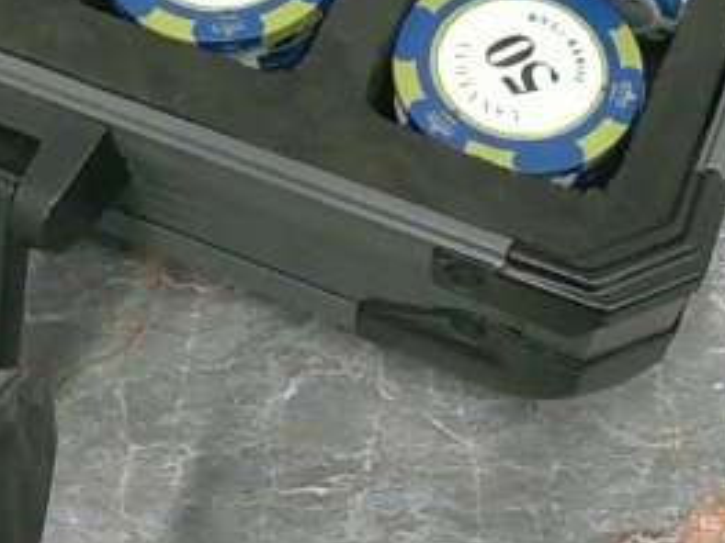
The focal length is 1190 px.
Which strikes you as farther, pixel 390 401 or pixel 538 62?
pixel 390 401

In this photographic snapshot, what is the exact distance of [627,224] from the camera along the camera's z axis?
17.2 cm

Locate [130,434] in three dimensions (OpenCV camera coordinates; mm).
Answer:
(-41, 29, 216)

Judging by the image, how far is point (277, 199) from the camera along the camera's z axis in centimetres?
17.9

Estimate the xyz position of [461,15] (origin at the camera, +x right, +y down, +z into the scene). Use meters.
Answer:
(0.016, -0.041, 0.190)

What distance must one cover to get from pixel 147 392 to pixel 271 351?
0.078ft

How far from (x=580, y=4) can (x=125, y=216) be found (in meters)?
0.085

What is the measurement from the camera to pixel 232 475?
21.2 cm

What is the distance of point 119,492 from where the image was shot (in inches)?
8.33

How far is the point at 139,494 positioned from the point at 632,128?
0.345 ft

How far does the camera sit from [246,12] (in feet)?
0.617

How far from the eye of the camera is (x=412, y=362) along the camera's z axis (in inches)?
8.69

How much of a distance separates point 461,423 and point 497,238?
0.183ft

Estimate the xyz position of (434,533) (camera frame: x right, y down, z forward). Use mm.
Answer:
(13, 45, 206)

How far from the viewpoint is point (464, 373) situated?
204 mm

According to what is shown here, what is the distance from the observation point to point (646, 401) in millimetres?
216

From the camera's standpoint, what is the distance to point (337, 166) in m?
0.175

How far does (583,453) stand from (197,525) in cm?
6.9

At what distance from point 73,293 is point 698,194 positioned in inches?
4.71
